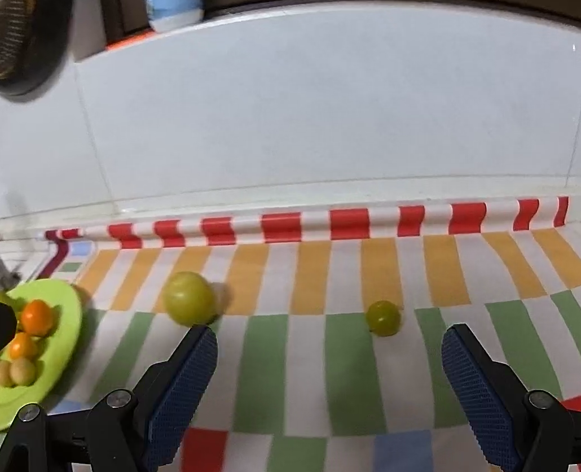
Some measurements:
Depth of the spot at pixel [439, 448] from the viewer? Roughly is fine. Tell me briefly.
Depth: 18 centimeters.

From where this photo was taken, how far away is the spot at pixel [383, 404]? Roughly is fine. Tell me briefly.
22 centimeters or so.

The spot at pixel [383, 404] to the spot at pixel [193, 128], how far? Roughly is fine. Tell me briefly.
32 centimeters or so.

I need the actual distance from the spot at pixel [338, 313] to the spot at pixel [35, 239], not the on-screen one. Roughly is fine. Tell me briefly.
It's about 49 centimeters.

